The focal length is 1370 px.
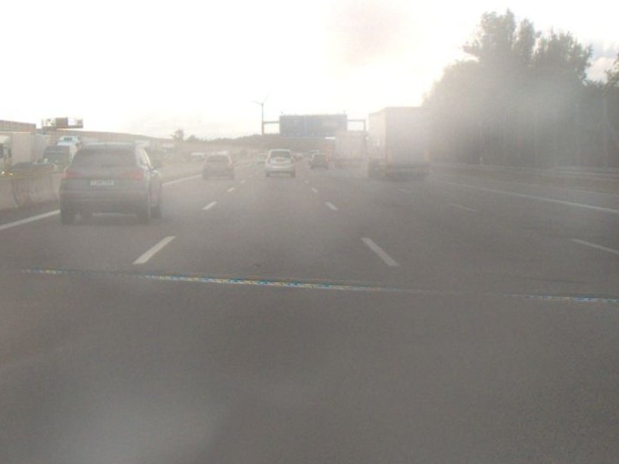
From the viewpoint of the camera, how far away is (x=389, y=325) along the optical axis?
12.2 metres

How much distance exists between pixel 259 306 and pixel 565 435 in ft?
21.8

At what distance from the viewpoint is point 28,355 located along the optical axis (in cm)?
1049

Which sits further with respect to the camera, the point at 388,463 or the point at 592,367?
the point at 592,367

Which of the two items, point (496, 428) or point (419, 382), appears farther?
point (419, 382)

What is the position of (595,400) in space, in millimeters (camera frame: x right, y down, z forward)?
(1794, 1002, 8694)

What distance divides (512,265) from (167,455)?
12.5 m

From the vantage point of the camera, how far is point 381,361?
1031cm

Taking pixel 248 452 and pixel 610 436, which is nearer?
pixel 248 452

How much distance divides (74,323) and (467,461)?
20.6ft

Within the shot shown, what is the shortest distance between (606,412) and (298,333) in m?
4.01

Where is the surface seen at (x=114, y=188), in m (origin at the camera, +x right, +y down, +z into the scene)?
(-3.79, -0.80, 26.75)

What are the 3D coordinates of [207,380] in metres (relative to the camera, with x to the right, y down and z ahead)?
(-0.69, 0.96, 9.41)

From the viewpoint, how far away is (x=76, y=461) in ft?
22.6

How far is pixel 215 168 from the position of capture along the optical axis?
77.9 metres

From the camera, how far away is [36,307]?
1371 cm

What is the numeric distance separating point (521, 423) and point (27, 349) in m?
4.49

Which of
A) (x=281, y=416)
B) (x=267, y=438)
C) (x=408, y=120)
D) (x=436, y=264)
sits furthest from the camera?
(x=408, y=120)

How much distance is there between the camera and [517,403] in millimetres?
8471

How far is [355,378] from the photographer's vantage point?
9590 mm

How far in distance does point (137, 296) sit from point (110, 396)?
19.8ft

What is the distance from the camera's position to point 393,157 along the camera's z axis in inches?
2982

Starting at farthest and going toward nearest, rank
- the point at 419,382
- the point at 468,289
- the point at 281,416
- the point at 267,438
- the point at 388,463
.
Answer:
the point at 468,289 → the point at 419,382 → the point at 281,416 → the point at 267,438 → the point at 388,463
